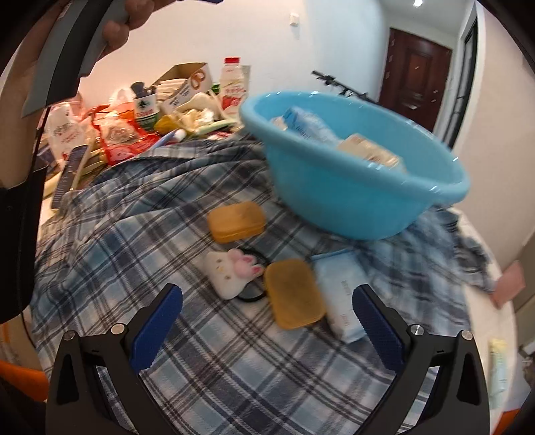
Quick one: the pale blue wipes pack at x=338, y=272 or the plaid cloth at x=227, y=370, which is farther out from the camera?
The pale blue wipes pack.

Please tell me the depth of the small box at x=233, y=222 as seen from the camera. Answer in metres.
0.216 metres.

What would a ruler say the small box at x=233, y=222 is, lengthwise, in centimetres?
6.2 centimetres.

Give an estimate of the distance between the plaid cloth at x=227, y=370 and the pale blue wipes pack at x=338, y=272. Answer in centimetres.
12.9 centimetres.

